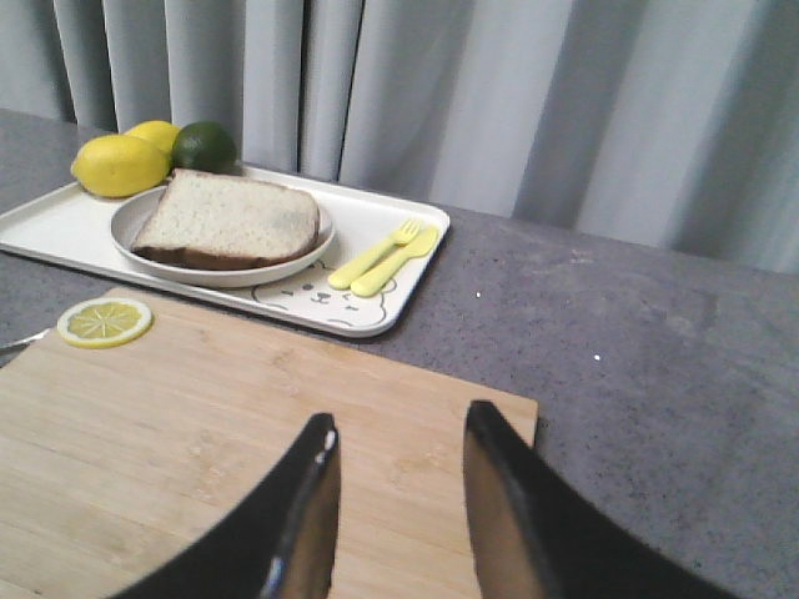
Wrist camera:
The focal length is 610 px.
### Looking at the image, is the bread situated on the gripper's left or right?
Left

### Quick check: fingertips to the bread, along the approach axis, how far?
Approximately 16.0 in

